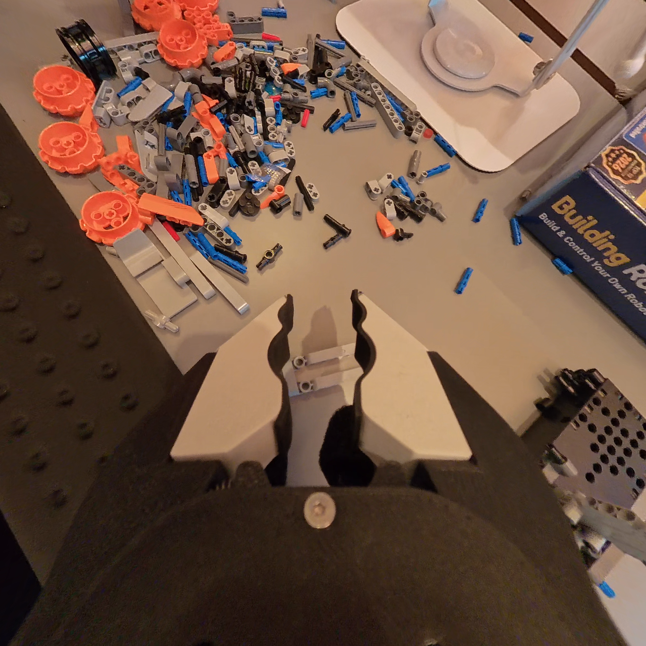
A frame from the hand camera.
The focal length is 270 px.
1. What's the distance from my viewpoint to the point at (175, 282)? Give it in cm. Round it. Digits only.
19
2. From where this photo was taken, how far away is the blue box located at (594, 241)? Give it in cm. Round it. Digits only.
20
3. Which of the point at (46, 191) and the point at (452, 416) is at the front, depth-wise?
point at (452, 416)
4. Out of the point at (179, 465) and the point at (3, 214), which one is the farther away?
point at (3, 214)
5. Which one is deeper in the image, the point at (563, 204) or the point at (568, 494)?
point at (563, 204)
